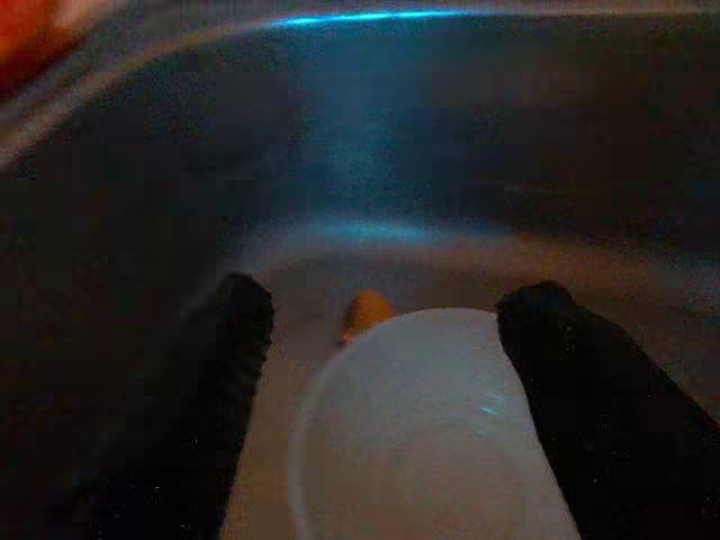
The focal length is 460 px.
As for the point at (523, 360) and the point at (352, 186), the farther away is the point at (352, 186).
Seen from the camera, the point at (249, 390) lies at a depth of 83 mm.
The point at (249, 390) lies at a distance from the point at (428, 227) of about 266 mm.
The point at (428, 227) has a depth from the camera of 335 mm.
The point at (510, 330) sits 98 mm from the camera.
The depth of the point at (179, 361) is 69 mm.
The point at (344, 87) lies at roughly 273 mm from the camera.
